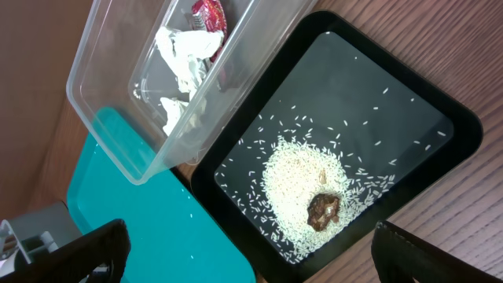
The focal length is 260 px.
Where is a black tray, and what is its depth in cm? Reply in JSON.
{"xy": [457, 121], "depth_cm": 23.0}
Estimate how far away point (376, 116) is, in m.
0.263
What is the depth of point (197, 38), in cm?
30.9
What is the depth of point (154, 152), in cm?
41.0
